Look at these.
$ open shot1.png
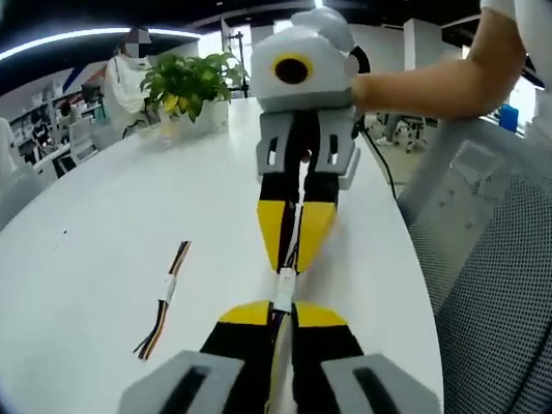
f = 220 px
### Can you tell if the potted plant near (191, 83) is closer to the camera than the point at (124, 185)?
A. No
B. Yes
A

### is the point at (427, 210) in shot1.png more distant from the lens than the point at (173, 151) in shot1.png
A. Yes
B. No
B

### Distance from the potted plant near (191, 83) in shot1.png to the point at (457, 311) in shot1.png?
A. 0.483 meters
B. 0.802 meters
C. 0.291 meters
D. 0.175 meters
B

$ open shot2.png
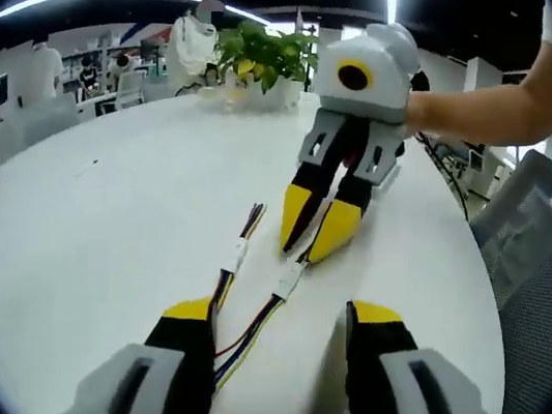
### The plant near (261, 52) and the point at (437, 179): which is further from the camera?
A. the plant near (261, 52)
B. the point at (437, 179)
A

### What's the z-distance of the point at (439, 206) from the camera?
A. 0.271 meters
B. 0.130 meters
A

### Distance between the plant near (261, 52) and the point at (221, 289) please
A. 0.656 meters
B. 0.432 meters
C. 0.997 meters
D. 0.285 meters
A

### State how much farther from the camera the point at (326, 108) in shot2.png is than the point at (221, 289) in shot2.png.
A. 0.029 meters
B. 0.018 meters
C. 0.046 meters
C

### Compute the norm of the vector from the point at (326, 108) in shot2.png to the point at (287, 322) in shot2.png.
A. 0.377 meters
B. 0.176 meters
B

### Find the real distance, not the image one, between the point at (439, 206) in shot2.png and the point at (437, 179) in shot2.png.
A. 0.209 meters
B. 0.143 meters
B

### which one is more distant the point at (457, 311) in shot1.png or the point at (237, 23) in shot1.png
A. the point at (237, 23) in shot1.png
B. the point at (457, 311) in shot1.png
A

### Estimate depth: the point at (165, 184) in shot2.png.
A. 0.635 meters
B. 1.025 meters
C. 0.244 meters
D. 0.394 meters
C

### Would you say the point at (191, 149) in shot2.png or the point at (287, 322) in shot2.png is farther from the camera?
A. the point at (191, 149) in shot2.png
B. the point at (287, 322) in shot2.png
A

